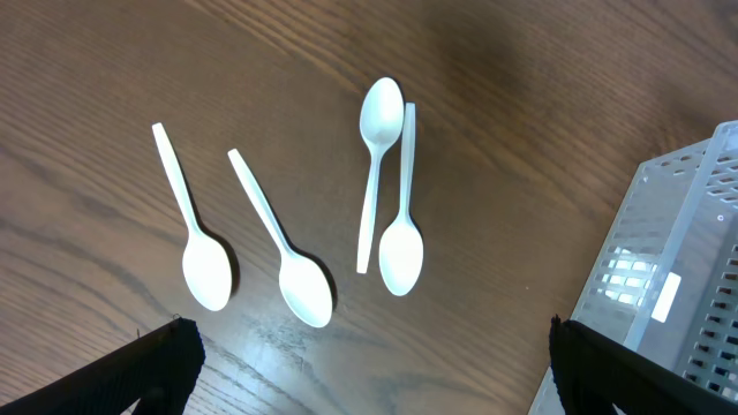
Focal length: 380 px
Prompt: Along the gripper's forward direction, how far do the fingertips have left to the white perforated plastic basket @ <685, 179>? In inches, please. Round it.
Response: 7

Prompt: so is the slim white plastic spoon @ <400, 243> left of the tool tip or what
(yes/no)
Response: No.

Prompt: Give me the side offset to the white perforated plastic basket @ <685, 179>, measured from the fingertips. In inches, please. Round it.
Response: right 9

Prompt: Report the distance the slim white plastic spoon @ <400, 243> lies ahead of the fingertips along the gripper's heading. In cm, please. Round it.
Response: 20

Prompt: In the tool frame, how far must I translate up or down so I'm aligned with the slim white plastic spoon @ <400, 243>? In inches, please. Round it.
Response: down 4

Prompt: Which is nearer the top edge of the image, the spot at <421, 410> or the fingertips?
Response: The fingertips.

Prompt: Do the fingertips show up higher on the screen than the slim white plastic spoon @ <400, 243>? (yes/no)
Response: No.

